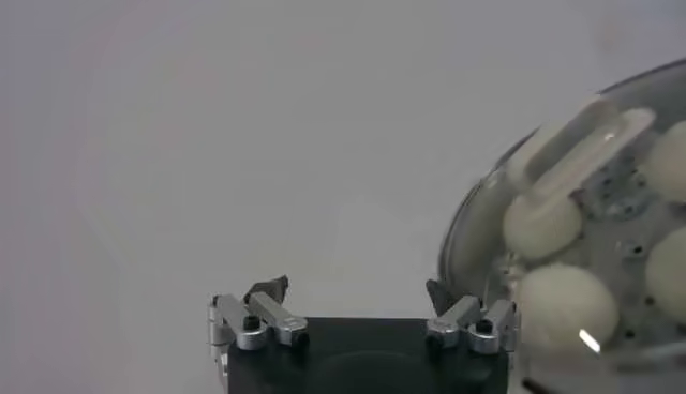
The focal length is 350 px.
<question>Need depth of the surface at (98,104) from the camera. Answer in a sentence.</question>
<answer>The distance between the lens and the surface at (98,104) is 0.507 m.</answer>
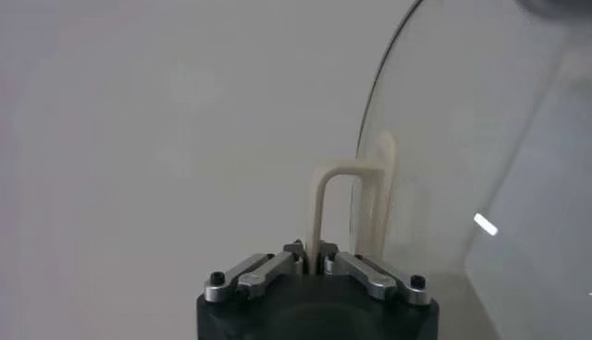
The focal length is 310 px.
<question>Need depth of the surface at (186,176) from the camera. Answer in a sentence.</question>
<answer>The distance between the lens and the surface at (186,176) is 0.601 m.</answer>
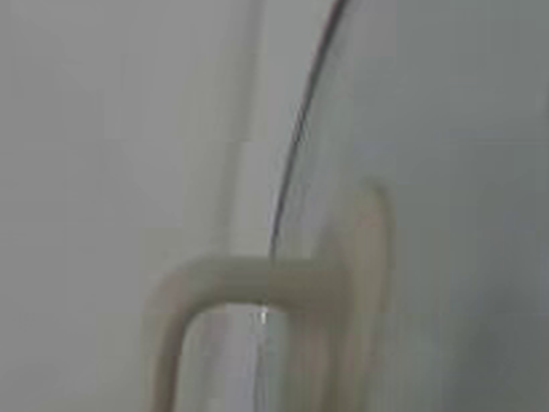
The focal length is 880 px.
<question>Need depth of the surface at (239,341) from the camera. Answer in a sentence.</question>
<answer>The distance between the lens and the surface at (239,341) is 0.463 m.</answer>
